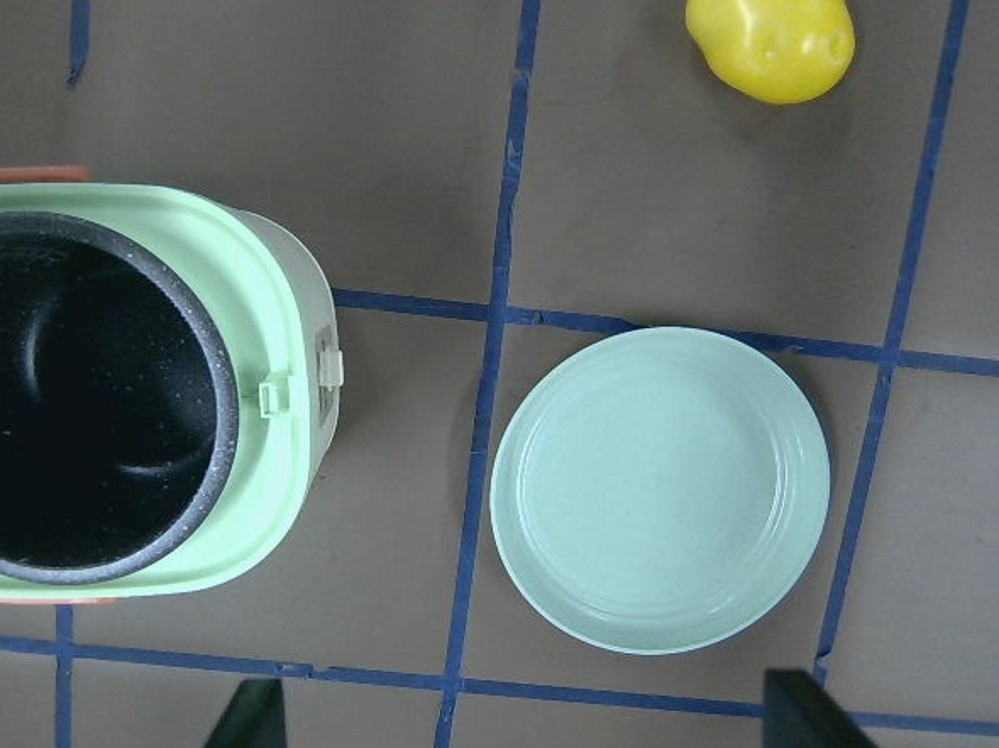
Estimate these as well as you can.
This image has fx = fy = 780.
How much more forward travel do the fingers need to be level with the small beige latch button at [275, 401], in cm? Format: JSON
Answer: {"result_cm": 13.1}
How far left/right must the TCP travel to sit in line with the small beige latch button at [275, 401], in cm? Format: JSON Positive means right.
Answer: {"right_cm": -8.0}
